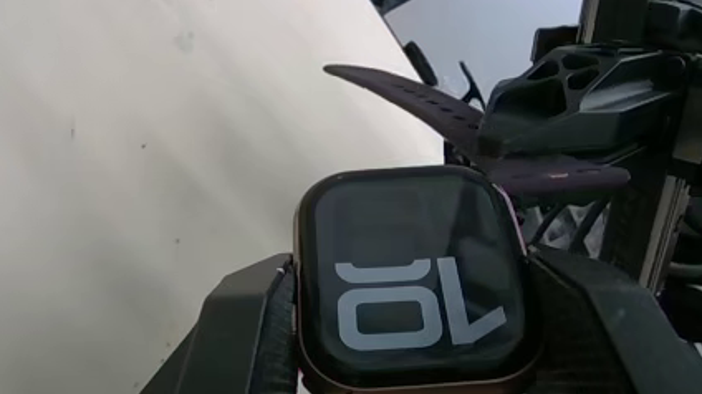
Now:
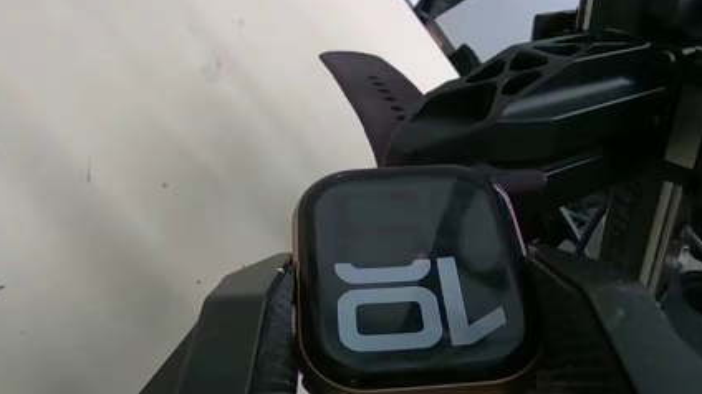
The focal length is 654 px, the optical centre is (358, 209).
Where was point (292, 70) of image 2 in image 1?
[259, 47]
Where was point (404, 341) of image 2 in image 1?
moved
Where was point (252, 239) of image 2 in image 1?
[225, 206]
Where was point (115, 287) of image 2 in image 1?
[99, 240]
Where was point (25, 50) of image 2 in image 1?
[9, 4]
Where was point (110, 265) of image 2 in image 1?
[94, 219]
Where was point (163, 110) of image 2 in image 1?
[140, 74]
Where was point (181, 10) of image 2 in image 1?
out of view
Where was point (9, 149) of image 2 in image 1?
out of view
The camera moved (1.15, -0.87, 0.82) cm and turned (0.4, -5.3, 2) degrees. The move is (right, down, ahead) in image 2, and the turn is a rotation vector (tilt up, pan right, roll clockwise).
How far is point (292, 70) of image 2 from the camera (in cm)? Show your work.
Match in image 1: (259, 47)
Lens distortion: small
Without the rotation = (259, 47) rotated by (-0.4, 5.3, -2) degrees = (315, 56)
Parallax in x = 315 − 292 = 23 px
Pixels from centre = 315 − 358 = -43 px
Depth = (focal length × move right − pixels from centre × move ahead) / parallax = (654 × 1.15 − (-43) × 0.82) / 23 = (752.1 − (-35.26)) / 23 = 787.36 / 23 = 34.2 cm
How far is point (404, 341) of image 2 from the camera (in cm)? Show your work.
Match in image 1: it moved, so can't triangulate
Depth ≈ 8.7 cm
